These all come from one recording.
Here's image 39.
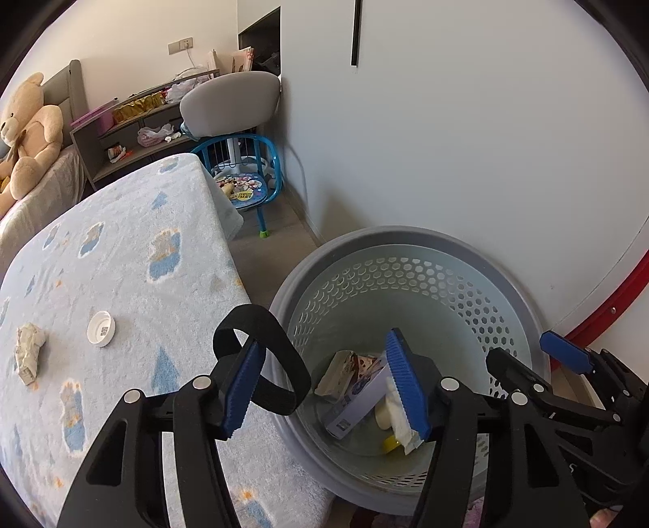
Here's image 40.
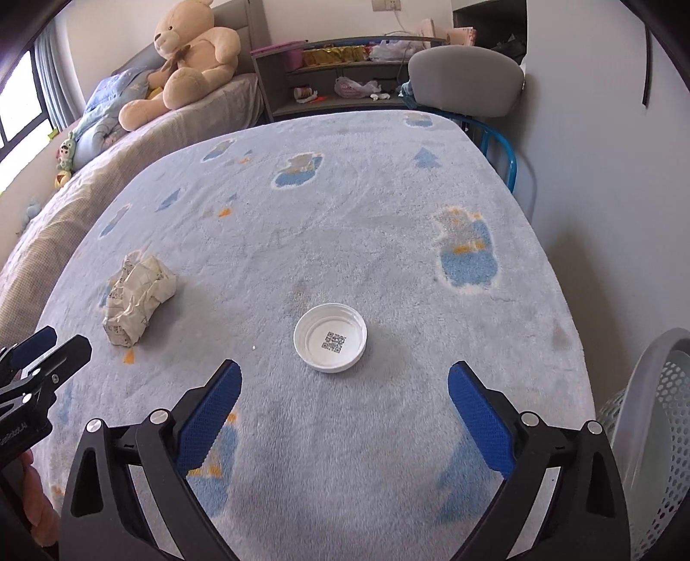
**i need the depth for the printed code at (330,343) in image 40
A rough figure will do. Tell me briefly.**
Estimated at 15 cm.

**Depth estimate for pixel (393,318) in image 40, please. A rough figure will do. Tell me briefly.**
Estimated at 16 cm.

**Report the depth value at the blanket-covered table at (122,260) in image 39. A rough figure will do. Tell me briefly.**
Close to 25 cm.

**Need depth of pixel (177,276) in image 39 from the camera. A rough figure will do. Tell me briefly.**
Estimated at 24 cm.

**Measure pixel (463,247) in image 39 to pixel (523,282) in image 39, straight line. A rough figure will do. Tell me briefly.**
roughly 10 cm

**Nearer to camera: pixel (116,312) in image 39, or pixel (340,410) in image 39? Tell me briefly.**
Pixel (116,312) in image 39, I think.

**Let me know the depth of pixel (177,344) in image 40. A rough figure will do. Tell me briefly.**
Looks like 16 cm.

